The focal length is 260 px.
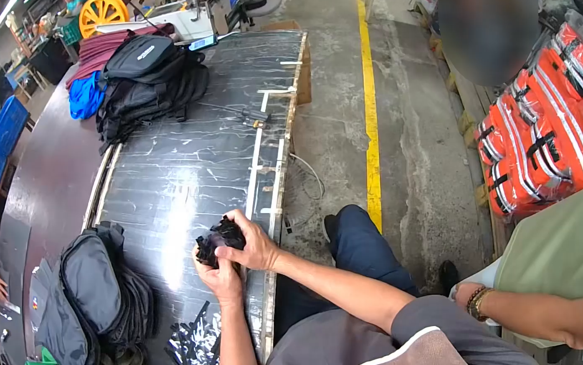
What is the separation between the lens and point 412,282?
564 mm

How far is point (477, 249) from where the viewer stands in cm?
118.2

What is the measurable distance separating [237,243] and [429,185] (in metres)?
1.318

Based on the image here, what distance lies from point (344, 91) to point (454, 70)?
37.28 inches

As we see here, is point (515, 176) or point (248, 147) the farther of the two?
point (515, 176)

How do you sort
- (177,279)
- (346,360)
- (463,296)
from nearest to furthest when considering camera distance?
1. (346,360)
2. (463,296)
3. (177,279)

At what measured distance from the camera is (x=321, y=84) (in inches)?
70.28

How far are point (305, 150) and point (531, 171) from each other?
50.57 inches

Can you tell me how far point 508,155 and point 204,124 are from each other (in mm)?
1437

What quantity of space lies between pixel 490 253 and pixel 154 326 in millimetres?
1632

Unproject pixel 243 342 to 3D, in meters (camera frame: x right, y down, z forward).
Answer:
(-0.105, 0.312, 0.429)

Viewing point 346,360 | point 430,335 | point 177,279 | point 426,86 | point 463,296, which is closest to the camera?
point 430,335

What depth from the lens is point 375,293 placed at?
0.389 meters

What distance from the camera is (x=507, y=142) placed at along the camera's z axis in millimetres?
1027

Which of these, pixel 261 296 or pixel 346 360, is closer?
pixel 346 360

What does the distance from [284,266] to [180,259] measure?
27.9 centimetres

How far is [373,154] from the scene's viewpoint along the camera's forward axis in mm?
1494

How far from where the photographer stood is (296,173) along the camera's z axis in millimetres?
1449

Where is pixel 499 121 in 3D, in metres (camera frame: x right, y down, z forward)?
(1.205, -0.379, 1.114)

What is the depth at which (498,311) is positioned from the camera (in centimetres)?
31.2

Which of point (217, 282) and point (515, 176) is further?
point (515, 176)

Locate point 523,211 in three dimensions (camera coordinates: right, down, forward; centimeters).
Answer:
(118.4, 14.4, 91.6)

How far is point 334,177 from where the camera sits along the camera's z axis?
1.469 metres
